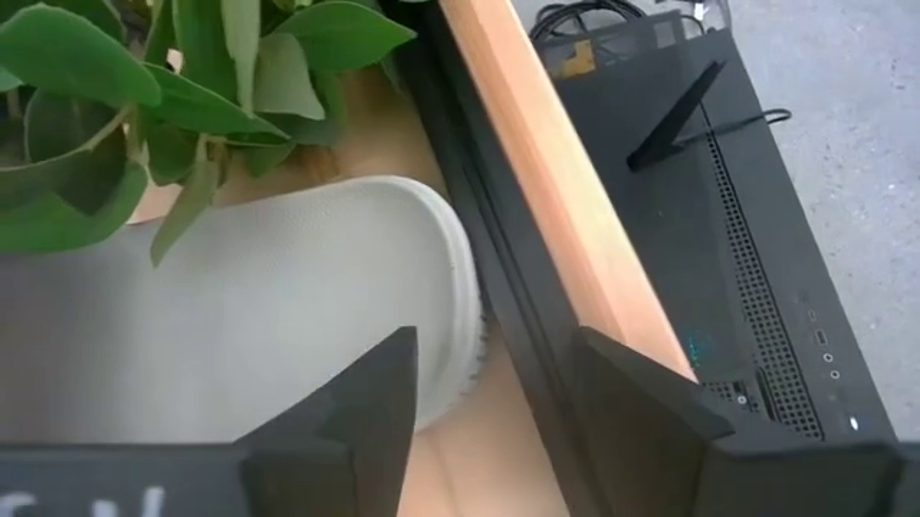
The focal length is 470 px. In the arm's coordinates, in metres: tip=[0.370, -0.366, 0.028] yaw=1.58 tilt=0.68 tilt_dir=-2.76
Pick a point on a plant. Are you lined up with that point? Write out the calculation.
Plant: pixel (117, 121)
Going straight down, the gripper lands at: (511, 346)
Offset right in the image ≈ -0.079 m
Offset up in the image ≈ 0.047 m
Image right, in the arm's axes = (cos(yaw), sin(yaw)) = (cos(1.58), sin(1.58)) = (-0.009, 1.000)
Image up, in the arm's axes = (-sin(yaw), cos(yaw)) = (-1.000, -0.009)
Move = offset right × image right + offset up × image up = -0.079 × (-0.009, 1.000) + 0.047 × (-1.000, -0.009) = (-0.046, -0.079) m
Goal = tip + move = (0.370, -0.366) + (-0.046, -0.079) = (0.324, -0.445) m
Distance to move = √((-0.046)² + (-0.079)²) = 0.091 m
Lined up (within 0.02 m)? 0.091 ≥ 0.02, so no
